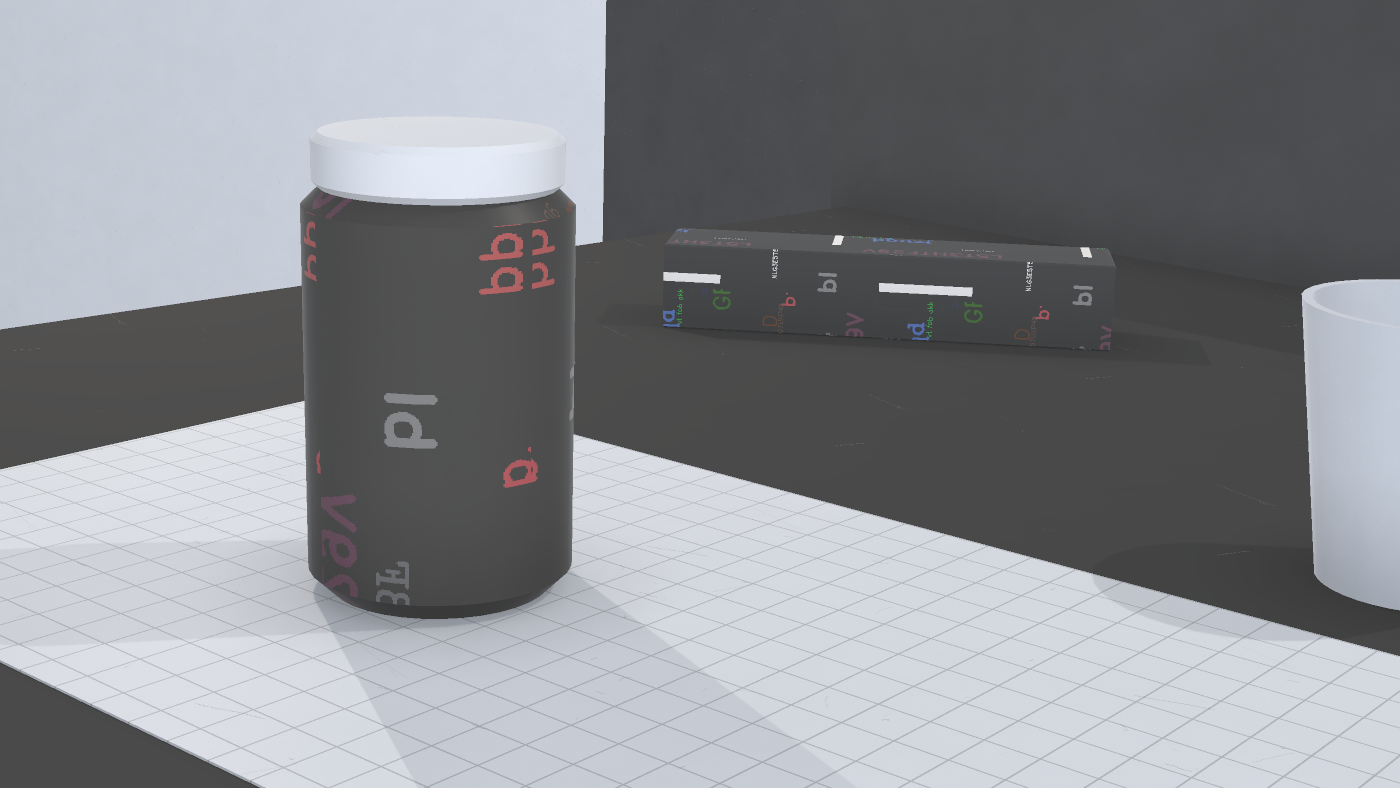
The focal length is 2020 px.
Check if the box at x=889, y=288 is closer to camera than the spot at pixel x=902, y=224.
Yes

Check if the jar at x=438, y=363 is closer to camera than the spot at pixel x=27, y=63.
Yes

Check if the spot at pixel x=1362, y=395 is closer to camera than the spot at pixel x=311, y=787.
No

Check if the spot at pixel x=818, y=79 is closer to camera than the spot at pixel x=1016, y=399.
No

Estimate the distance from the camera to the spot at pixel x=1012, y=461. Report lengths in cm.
Approximately 71.6 cm

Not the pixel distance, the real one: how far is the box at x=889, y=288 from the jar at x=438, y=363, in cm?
Approximately 39.7 cm

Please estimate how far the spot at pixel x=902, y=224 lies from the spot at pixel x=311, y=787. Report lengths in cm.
Approximately 79.4 cm

